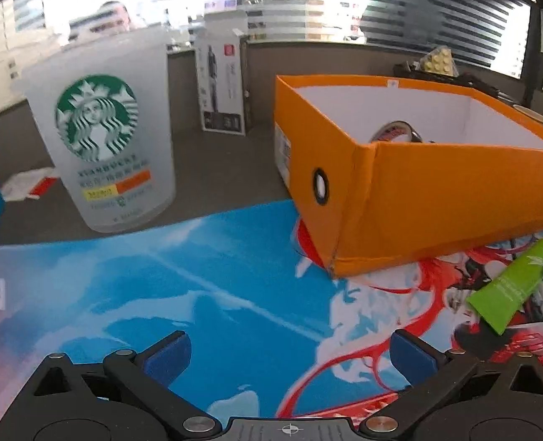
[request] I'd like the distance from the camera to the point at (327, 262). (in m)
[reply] Approximately 0.219 metres.
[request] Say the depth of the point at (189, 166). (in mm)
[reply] Its depth is about 379 millimetres.
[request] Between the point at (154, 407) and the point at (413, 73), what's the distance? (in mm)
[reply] About 518 millimetres.
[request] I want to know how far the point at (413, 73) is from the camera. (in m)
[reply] Looks like 0.418 metres.
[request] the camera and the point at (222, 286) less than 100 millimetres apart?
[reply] no
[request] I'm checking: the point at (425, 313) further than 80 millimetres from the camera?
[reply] yes
